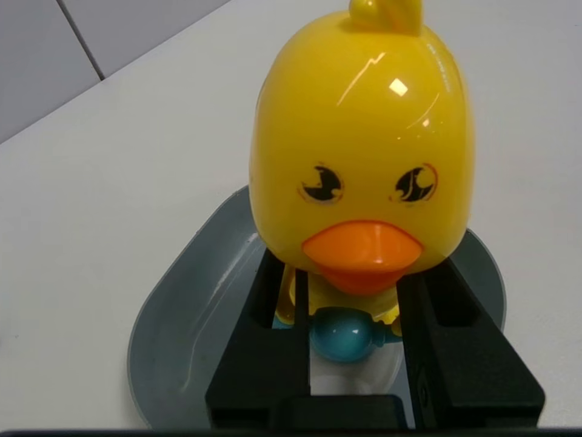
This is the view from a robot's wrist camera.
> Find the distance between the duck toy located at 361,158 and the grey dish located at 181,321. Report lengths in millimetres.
Roughly 130 millimetres in a straight line.
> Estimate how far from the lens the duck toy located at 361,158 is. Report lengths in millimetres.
The duck toy located at 361,158 sits about 74 millimetres away.
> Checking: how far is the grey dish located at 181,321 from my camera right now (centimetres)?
About 17.4 centimetres from the camera.
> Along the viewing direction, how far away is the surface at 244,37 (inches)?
Approximately 13.7 inches.
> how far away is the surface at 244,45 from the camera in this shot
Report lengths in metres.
0.340 metres, roughly.
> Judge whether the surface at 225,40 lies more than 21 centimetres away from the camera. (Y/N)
Y
